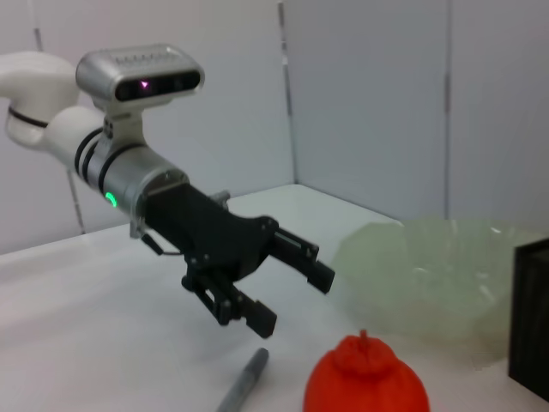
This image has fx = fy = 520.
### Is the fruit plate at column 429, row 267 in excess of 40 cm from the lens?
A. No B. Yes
B

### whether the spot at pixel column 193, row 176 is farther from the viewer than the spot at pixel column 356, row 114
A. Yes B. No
A

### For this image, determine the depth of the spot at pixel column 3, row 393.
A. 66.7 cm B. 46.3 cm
B

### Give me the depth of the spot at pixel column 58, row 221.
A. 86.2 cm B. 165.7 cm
A

